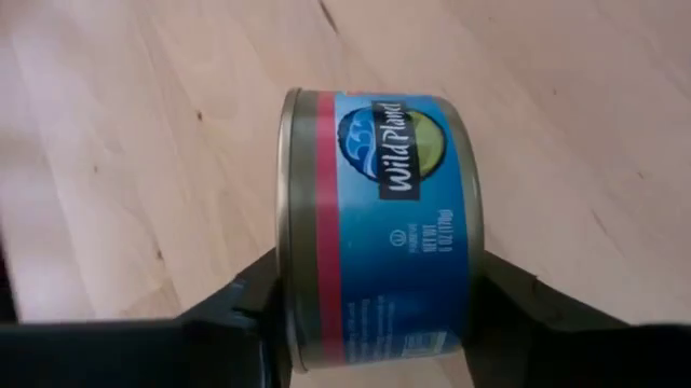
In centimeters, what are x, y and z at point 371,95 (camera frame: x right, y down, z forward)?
(0.8, -2.6, 9.3)

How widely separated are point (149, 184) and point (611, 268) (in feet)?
0.72

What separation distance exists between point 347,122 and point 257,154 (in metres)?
0.11

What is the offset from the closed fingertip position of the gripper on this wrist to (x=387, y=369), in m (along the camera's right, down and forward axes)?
(0.009, 0.055, 0.037)

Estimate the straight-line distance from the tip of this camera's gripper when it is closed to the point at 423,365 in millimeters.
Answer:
67

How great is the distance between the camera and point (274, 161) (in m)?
0.18

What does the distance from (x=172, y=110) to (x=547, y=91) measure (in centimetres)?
19.2

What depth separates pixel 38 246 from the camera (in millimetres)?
201

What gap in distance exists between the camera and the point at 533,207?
0.15 metres

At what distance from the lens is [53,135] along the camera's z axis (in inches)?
8.51

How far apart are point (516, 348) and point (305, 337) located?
0.142 ft

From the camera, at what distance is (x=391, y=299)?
0.246 ft

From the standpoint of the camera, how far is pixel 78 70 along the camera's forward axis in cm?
22.3

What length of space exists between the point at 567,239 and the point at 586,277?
0.052ft

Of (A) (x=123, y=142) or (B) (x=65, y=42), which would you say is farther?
(B) (x=65, y=42)

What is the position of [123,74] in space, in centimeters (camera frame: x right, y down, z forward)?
(-13.3, -7.3, 21.4)

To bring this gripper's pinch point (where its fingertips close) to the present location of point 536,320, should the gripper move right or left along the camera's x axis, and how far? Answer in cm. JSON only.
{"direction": "right", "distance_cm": 2.3}

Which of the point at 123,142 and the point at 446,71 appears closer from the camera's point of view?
the point at 446,71

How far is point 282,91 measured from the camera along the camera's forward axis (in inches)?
7.28

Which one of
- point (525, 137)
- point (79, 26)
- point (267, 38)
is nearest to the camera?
point (525, 137)

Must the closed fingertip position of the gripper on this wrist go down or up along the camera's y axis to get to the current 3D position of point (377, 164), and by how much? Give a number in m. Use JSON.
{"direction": "up", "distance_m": 0.025}

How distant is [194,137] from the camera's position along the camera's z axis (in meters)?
0.19

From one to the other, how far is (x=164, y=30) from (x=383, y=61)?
13.9cm

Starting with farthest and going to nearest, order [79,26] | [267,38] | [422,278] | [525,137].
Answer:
[79,26] > [267,38] > [525,137] > [422,278]

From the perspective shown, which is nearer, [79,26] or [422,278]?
[422,278]

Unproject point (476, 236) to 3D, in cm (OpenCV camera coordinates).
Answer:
(2.9, 0.9, 7.6)

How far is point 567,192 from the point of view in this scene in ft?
0.47
